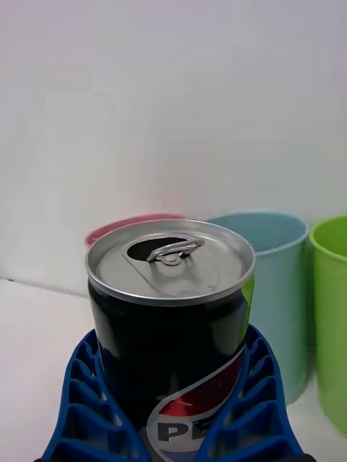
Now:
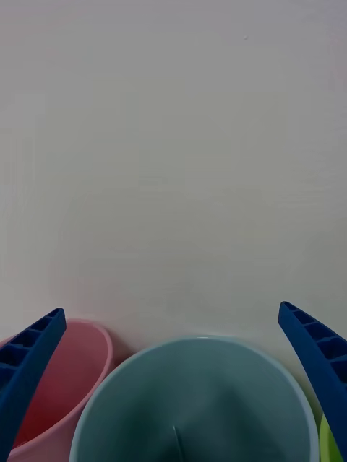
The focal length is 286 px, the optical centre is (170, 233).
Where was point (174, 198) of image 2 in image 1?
[234, 119]
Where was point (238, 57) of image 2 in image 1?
[278, 29]
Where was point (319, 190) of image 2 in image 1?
[322, 106]
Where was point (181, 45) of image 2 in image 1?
[245, 24]
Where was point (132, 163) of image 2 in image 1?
[209, 98]
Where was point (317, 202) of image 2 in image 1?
[321, 113]
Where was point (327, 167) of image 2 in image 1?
[327, 91]
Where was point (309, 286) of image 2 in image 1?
[316, 169]
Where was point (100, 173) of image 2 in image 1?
[188, 106]
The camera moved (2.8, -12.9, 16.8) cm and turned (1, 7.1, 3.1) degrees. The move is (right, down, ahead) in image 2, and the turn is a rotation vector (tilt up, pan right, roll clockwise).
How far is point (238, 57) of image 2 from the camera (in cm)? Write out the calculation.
In image 1: (278, 29)
Lens distortion: too large to triangulate
Estimated depth ≈ 19.3 cm
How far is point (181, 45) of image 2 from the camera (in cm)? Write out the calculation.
In image 1: (245, 24)
Lens distortion: too large to triangulate
Estimated depth ≈ 20.3 cm
